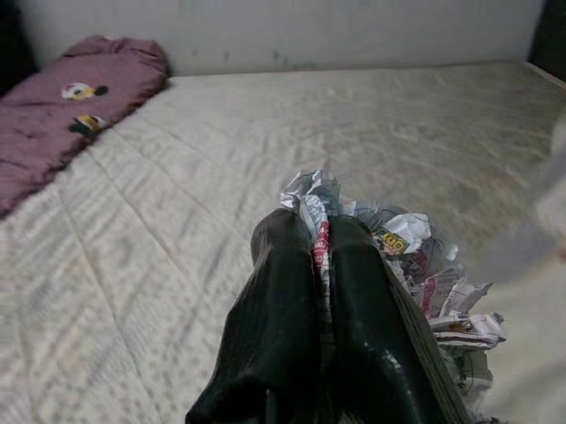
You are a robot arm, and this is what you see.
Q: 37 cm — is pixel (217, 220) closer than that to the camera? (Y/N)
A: N
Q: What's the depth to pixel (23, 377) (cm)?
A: 37.8 cm
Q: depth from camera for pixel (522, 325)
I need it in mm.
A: 264 mm
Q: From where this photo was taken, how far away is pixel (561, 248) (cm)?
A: 30.0 cm
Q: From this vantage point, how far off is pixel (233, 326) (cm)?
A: 6.2 cm
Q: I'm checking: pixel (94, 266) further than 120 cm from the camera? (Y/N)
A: N
